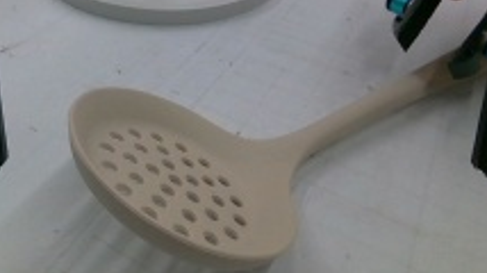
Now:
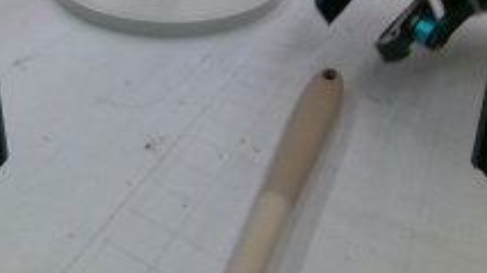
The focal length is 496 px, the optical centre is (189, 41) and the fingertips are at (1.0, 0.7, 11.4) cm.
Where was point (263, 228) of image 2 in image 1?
[259, 225]
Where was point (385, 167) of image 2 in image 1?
[387, 161]
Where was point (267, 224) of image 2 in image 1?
[263, 221]
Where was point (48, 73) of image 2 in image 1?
[37, 61]
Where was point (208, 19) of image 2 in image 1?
[202, 7]
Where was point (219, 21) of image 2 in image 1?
[214, 9]
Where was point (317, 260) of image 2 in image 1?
[316, 259]
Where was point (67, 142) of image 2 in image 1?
[55, 132]
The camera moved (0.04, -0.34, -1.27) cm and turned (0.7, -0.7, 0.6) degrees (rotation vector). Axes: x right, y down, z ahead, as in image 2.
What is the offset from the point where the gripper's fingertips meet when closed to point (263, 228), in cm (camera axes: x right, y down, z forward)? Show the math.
In image 1: (259, 225)
Lens distortion: small
Without the rotation = (259, 225) rotated by (-0.7, 0.7, -0.6) degrees = (267, 231)
Disparity in x = 267 - 263 = 4 px, too small to triangulate
Estimated depth: about 22.4 cm
Right of the camera = (x - centre x) * depth / focal length = (263 - 189) * 22.4 / 496 = 3.3 cm
Down from the camera = (y - centre y) * depth / focal length = (228 - 41) * 22.4 / 496 = 8.4 cm
From the fingertips = (right, down, depth) - fingertips = (3.3, 8.4, 22.4) - (1.0, 0.7, 11.4) = (2.3, 7.7, 11.0) cm
Between the fingers? no
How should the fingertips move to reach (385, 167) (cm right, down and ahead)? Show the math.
In image 1: (387, 161)
Lens distortion: small
Without the rotation = (387, 161) rotated by (-0.7, 0.7, -0.6) degrees = (396, 166)
Disparity in x = 396 - 385 = 11 px
Pixels from centre = 396 - 189 = 207 px
Depth = (focal length * move right - pixels from centre * move ahead) / disparity = (496 * 0.04 - 207 * (-1.27)) / 11 = (19.84 - (-262.89)) / 11 = 282.73 / 11 = 25.7 cm
Right of the camera = (x - centre x) * depth / focal length = (385 - 189) * 25.7 / 496 = 10.2 cm
Down from the camera = (y - centre y) * depth / focal length = (167 - 41) * 25.7 / 496 = 6.5 cm
From the fingertips = (right, down, depth) - fingertips = (10.2, 6.5, 25.7) - (1.0, 0.7, 11.4) = (9.2, 5.8, 14.3) cm
Between the fingers? no
